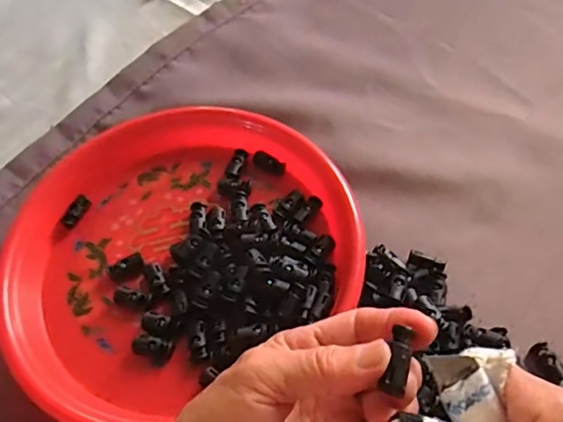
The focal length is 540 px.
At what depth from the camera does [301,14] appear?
0.541 meters

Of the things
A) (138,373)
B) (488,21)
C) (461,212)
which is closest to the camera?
(138,373)

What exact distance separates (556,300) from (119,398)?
314 mm

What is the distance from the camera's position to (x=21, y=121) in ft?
1.670

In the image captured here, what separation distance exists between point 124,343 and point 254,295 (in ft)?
0.322

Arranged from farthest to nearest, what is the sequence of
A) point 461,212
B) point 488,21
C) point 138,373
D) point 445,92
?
point 488,21, point 445,92, point 461,212, point 138,373

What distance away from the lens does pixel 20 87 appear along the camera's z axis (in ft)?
1.739

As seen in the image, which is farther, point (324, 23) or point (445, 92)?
point (324, 23)

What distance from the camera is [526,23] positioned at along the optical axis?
0.521 meters

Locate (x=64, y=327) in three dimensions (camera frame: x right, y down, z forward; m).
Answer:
(-0.155, 0.083, 0.398)

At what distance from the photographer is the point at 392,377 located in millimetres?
206

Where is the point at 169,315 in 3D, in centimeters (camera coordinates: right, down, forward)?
(-7.8, 7.3, 38.6)

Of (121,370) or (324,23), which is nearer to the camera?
(121,370)

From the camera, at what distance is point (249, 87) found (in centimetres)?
49.9

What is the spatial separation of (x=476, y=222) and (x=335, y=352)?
0.798 feet

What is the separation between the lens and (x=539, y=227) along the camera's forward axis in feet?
1.322

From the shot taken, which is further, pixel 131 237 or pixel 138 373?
pixel 131 237

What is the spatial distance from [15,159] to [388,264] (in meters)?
0.328

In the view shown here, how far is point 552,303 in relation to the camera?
376 mm

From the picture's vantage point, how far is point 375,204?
1.407 feet

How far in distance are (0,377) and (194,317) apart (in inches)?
5.83

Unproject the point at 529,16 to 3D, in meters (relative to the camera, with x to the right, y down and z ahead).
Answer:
(0.250, -0.195, 0.528)

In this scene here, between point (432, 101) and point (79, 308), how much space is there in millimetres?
335
